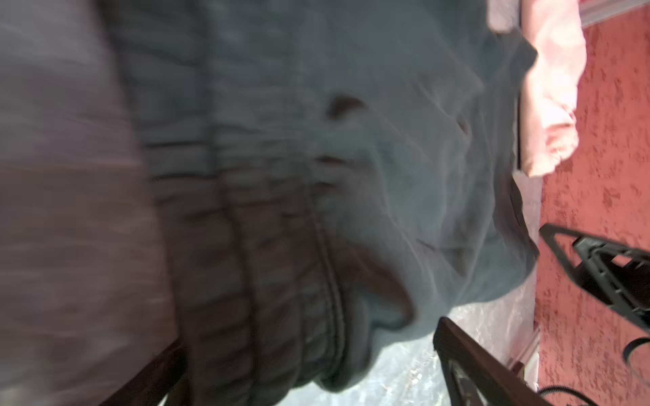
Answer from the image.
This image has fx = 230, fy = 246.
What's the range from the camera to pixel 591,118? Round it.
Roughly 55 cm

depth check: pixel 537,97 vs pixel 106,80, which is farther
Pixel 537,97

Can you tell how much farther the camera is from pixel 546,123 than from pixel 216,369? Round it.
Roughly 37 cm

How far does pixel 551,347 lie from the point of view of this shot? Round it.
Roughly 59 cm

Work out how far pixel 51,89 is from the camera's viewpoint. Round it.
Roughly 7 cm

